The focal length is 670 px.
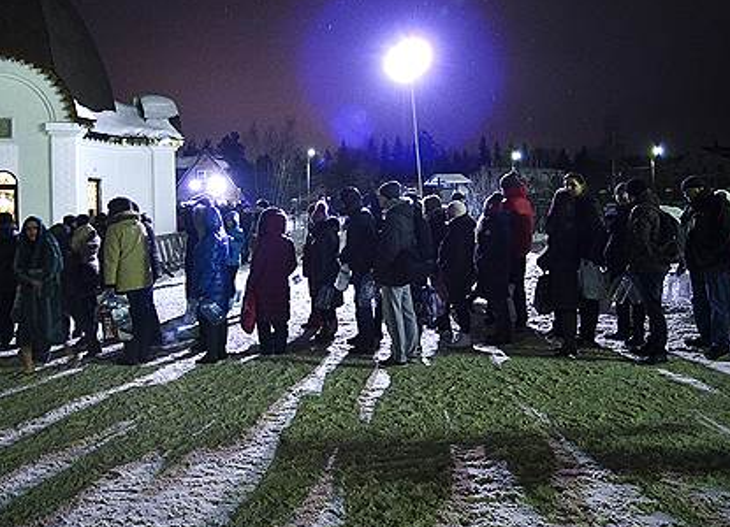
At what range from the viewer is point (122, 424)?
6.12 metres

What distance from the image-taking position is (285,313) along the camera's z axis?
9147 millimetres

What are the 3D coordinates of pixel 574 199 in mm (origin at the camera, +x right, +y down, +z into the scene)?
(2602, -846, 8835)

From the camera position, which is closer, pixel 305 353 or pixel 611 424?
pixel 611 424

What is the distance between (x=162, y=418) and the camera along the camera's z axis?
6.28m

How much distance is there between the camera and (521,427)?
242 inches

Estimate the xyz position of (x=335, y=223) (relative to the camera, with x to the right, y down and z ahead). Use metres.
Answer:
(-0.47, -0.59, 9.76)

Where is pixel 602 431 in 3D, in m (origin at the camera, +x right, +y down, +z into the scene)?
(1.94, 1.37, 6.09)

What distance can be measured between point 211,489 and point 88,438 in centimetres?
164

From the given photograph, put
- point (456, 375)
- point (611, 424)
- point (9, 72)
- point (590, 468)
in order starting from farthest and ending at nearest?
point (9, 72)
point (456, 375)
point (611, 424)
point (590, 468)

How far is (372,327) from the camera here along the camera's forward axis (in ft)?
31.1

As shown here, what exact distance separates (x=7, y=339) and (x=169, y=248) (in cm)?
1092

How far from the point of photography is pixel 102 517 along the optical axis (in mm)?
4256

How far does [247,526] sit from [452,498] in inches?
54.2

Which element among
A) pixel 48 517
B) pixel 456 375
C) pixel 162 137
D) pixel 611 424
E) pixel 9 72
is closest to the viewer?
pixel 48 517

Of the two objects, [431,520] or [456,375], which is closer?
[431,520]

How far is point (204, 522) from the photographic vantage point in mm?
4240

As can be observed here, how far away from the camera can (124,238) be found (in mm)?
8273

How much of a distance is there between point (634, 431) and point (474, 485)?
1.89 m

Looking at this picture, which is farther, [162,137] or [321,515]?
[162,137]

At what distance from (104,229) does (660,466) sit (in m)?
7.34

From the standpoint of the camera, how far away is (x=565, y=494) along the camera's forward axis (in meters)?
4.82

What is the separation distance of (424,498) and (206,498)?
4.74 feet
